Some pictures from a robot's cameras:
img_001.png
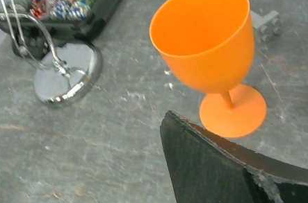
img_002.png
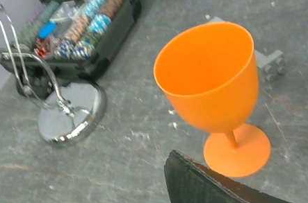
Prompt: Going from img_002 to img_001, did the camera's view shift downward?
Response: yes

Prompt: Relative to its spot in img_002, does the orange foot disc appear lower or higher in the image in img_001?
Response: higher

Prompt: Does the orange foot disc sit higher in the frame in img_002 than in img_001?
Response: no

